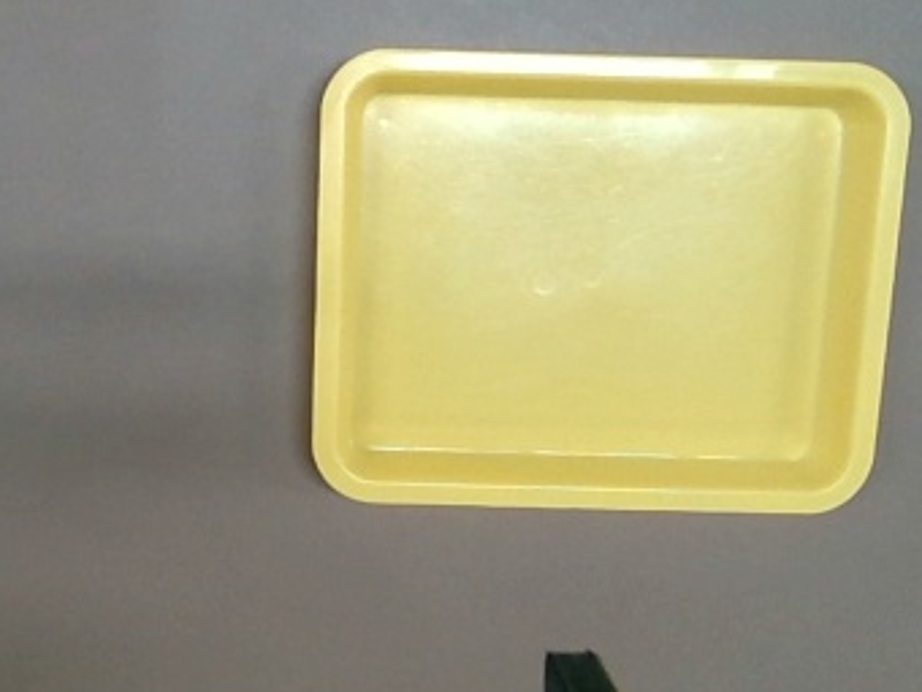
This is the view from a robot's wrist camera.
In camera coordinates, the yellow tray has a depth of 631 mm.
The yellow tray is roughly 331 mm across.
